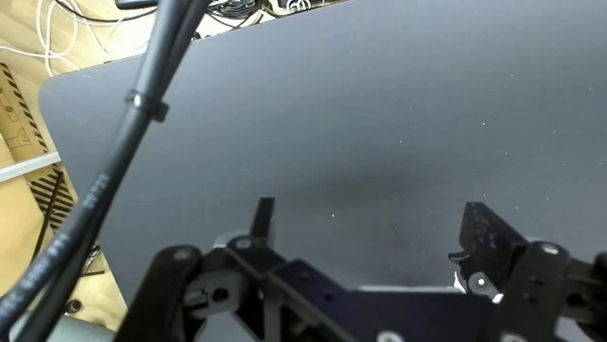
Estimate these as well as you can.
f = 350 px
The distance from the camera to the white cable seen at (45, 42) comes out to 154.5 centimeters.
